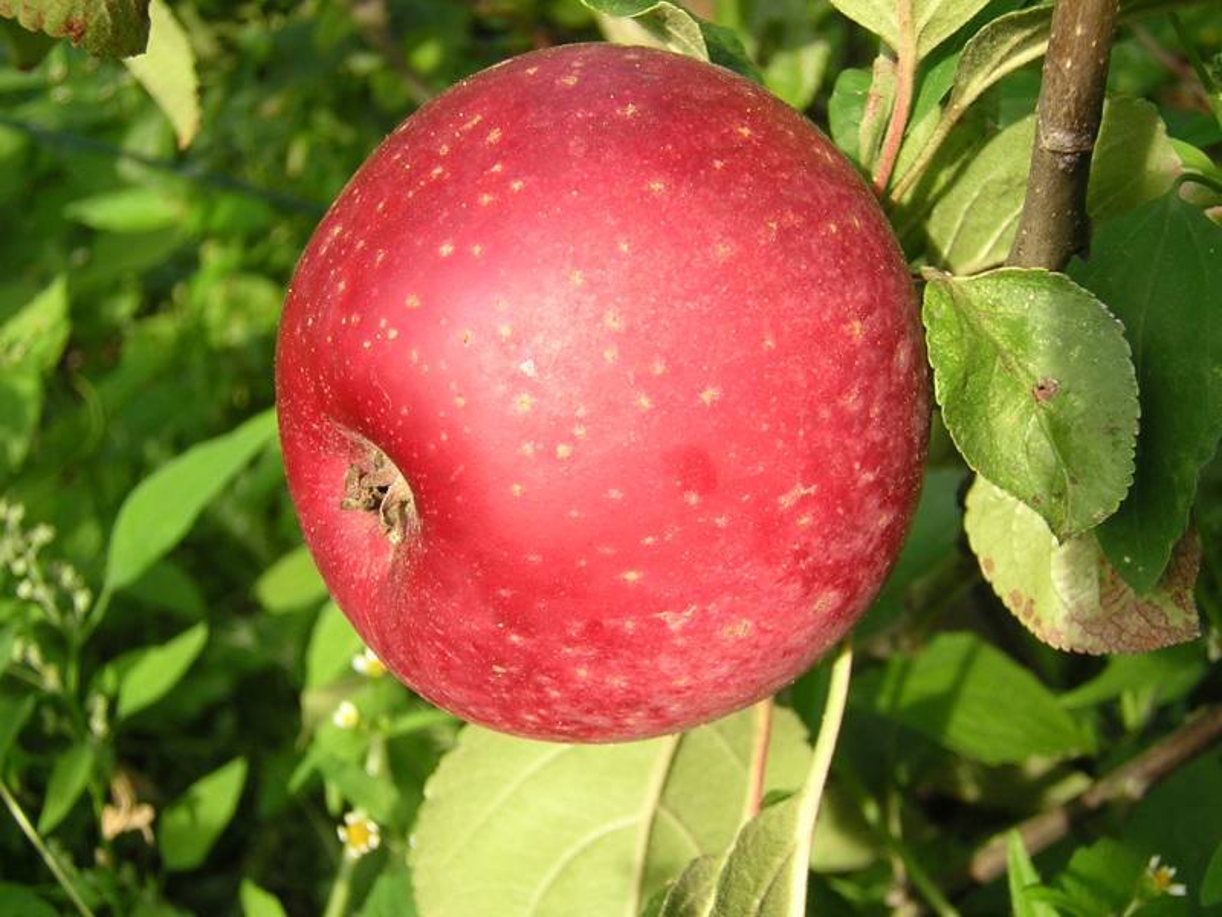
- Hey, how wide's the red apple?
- roughly 79 mm
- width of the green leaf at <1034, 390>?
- roughly 22 mm
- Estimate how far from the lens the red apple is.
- roughly 253 mm
